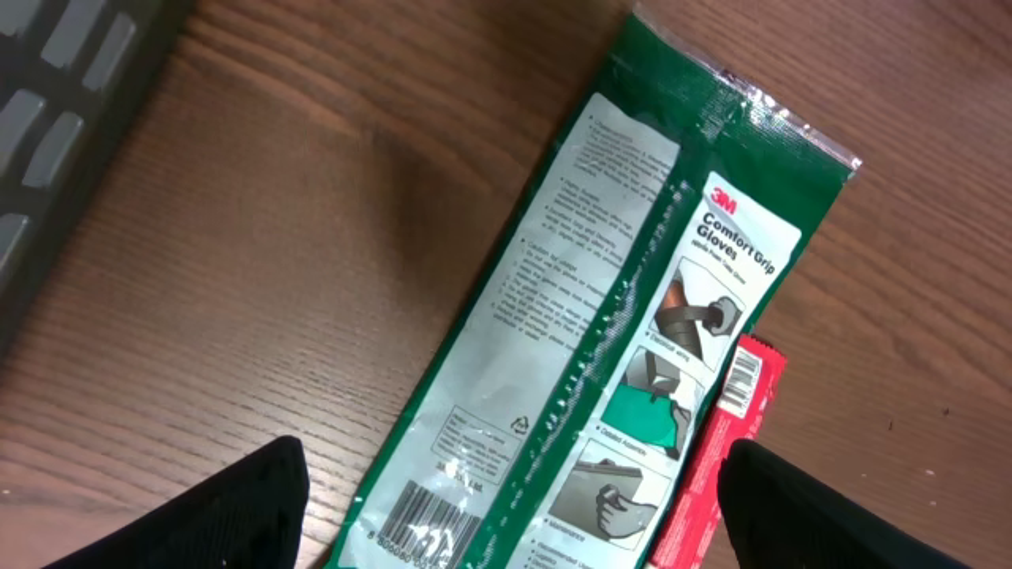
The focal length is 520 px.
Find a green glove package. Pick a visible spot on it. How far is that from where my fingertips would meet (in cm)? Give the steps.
Where the fingertips would meet: at (505, 467), depth ≈ 9.5 cm
Green glove package: at (687, 180), depth ≈ 24.5 cm
Ahead = object depth - fingertip depth = 24.5 - 9.5 = 15.0 cm
Right of the fingertips ≈ 8.5 cm
Down from the fingertips ≈ -8.4 cm
Total distance = sqrt(ahead^2 + right^2 + down^2) = sqrt(15.0^2 + 8.5^2 + (-8.4)^2) = 19.2 cm
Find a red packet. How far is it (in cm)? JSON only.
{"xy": [761, 362], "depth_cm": 26.1}
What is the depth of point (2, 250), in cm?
16.2
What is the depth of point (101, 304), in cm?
21.1
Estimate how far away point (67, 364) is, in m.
0.208
